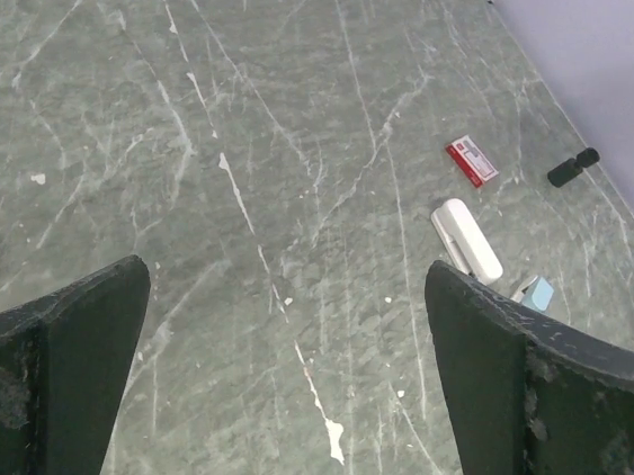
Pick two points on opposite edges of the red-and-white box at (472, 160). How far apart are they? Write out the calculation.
Real size ≈ 6.9 cm
Opposite edges: (455, 139), (487, 180)
Size in pixels = √((487 − 455)² + (180 − 139)²) = 52 px
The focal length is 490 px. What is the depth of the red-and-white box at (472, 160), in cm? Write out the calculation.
Distance = focal length × real size ÷ size in pixels = 490 × 6.9 ÷ 52 = 65.0 cm
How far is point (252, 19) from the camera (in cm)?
64.7
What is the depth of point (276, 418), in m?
0.423
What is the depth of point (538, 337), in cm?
8.4
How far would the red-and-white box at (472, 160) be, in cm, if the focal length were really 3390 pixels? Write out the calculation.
Distance = focal length × real size ÷ size in pixels = 3390 × 6.9 ÷ 52 = 449.8 cm
